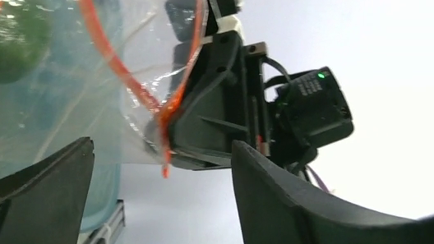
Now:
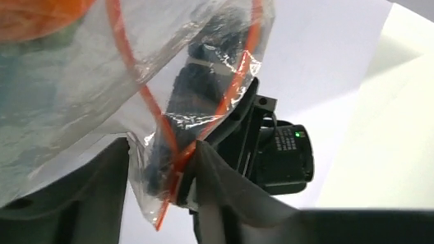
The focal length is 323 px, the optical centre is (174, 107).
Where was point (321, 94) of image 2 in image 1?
[409, 39]
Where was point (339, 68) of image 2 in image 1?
[423, 2]
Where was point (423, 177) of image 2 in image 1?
out of view
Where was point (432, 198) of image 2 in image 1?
out of view
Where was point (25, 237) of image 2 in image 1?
on the gripper
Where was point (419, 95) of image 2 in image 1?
out of view
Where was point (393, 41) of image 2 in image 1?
out of view
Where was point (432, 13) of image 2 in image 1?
out of view
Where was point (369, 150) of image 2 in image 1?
out of view
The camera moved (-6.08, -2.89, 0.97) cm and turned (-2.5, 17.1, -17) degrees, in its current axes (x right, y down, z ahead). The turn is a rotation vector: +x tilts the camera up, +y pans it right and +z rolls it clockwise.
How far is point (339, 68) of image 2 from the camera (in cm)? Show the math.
In image 1: (423, 2)
Lens distortion: small
Corrected for the turn = (423, 2) rotated by (2.5, -17.1, 17) degrees = (315, 58)
Shift in x = 315 − 339 = -24 px
Pixels from centre = 315 − 174 = 141 px
Depth = (focal length × move right − pixels from centre × move ahead) ÷ shift = (323 × (-6.08) − 141 × 0.97) ÷ (-24) = (-1963.84 − 136.77) ÷ (-24) = -2100.61 ÷ (-24) = 87.5 cm
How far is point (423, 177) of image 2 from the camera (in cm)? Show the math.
In image 1: out of view, so can't triangulate
Estimated depth ≈ 104.6 cm
